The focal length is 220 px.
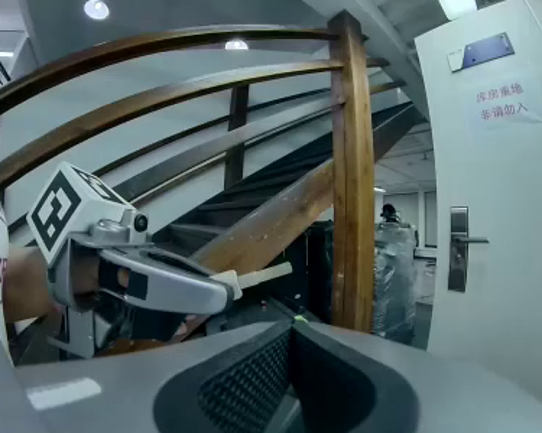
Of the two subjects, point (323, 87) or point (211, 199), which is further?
point (323, 87)

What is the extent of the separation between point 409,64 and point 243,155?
1854 mm

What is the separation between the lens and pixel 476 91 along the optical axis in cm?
58.0

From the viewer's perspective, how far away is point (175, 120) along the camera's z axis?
2.025 m

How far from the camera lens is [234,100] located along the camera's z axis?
2.302 m

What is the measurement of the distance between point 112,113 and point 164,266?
2.067 ft

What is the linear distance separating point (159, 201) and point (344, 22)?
205.5 centimetres

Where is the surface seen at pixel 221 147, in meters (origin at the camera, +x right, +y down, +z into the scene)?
(-0.166, -0.227, 0.710)

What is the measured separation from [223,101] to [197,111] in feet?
1.079

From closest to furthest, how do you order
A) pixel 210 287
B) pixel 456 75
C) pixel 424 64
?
pixel 210 287 → pixel 456 75 → pixel 424 64

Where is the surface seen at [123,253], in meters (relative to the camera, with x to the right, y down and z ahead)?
(-0.115, 0.028, 0.156)

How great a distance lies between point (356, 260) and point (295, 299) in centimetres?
79.3

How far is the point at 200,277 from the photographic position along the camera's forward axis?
0.524 ft

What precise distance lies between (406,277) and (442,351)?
85.5 cm

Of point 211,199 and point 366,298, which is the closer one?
point 366,298

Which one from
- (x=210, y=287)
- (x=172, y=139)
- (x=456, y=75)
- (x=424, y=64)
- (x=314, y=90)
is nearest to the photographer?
(x=210, y=287)

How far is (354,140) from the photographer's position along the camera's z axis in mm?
979

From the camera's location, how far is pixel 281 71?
2.663 feet

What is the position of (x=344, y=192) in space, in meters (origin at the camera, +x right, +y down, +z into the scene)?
(0.361, -0.119, 1.030)

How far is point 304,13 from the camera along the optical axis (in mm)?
1251

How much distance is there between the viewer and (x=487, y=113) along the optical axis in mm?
553

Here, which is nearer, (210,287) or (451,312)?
(210,287)

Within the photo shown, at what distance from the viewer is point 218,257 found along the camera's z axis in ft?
2.570
